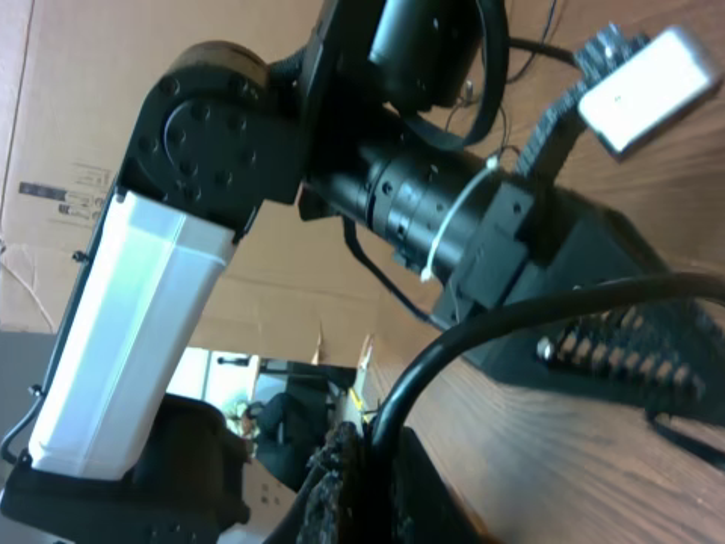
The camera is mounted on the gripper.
- What's the depth to the point at (112, 434)?
A. 0.171 m
B. 0.444 m
C. 0.275 m
- C
- For the point at (632, 331) and the point at (432, 401), whose distance to the camera is larger?
A. the point at (432, 401)
B. the point at (632, 331)
- A
- Estimate how far the point at (112, 434) lies from the point at (595, 337) in the physical scene.
A. 0.363 m
B. 0.253 m
- B
- Answer this for the image: the point at (15, 171) closer to the camera than the point at (595, 337)?
A. No
B. Yes
- A
- Can you tell if the point at (388, 274) is closer to the camera than the point at (100, 361)?
A. No
B. Yes
- A
